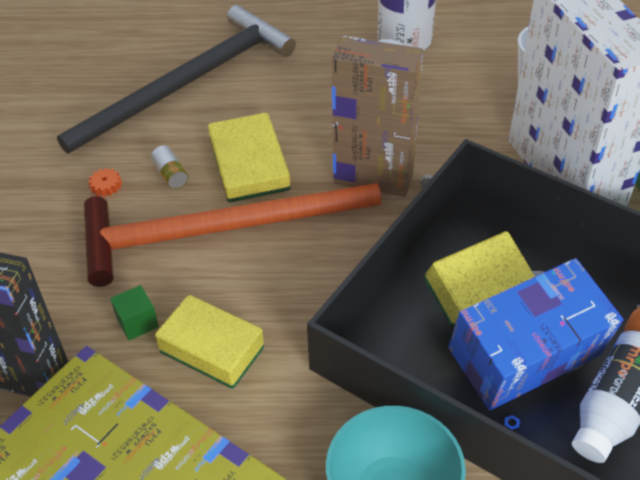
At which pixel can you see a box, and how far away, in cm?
[375, 113], 96.7 cm

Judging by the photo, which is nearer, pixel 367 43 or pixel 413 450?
pixel 413 450

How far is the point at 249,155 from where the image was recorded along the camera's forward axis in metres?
1.061

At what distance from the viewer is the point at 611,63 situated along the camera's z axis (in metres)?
0.855

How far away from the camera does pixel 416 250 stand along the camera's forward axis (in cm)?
99.0

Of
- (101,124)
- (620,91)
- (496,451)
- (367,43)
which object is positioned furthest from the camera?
(101,124)

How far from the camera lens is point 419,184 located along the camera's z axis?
1061 millimetres

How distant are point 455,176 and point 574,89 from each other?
15.9 centimetres

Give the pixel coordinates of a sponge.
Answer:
(210, 341)

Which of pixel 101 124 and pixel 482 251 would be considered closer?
pixel 482 251

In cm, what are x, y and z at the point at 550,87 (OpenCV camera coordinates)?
(24.5, -16.2, 97.4)

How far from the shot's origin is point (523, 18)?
4.168 feet

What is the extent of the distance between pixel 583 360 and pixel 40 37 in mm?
849

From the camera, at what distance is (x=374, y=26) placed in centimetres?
126.5

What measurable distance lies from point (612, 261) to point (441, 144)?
251 mm

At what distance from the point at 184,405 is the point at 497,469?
295 millimetres

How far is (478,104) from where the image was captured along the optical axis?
115.2 centimetres

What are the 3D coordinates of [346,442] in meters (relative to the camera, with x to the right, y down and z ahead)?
(0.023, 0.178, 0.807)

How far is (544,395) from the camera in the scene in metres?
0.867
